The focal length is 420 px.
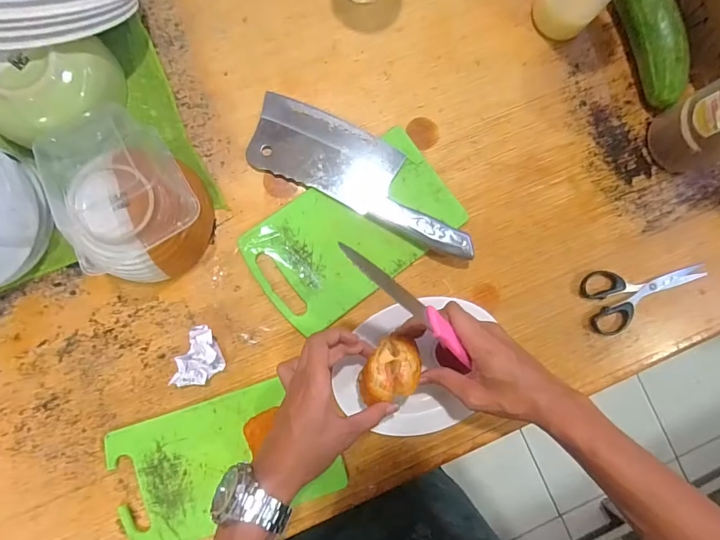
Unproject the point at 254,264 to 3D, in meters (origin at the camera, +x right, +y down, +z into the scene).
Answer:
(-0.117, -0.006, 0.464)

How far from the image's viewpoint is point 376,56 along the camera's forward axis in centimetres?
49.3

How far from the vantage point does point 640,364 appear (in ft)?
1.610

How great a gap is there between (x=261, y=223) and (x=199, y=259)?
0.258ft

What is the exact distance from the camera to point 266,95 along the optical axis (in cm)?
48.0

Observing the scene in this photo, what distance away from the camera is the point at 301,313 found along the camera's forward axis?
0.463 meters

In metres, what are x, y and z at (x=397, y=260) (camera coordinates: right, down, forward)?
(0.043, -0.011, 0.475)

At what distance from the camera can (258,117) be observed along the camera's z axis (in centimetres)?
47.7

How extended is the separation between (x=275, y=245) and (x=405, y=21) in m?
0.308

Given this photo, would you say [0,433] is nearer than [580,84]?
Yes

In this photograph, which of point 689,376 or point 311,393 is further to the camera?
point 689,376

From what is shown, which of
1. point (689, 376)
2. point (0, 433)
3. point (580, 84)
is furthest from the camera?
point (689, 376)

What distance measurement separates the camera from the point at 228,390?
46.0 cm

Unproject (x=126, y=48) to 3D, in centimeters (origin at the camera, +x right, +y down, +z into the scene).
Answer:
(-26.6, -25.1, 47.4)

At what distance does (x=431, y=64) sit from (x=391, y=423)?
1.369 feet

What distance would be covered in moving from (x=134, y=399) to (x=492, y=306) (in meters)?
0.411

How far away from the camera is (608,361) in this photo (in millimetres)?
489

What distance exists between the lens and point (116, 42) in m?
0.473

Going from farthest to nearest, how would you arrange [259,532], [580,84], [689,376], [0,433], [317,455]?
[689,376]
[580,84]
[0,433]
[317,455]
[259,532]

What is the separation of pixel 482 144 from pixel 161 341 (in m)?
0.430

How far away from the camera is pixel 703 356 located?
1.291 metres

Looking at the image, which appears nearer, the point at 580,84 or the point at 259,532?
the point at 259,532

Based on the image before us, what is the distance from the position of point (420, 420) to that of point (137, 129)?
428 millimetres
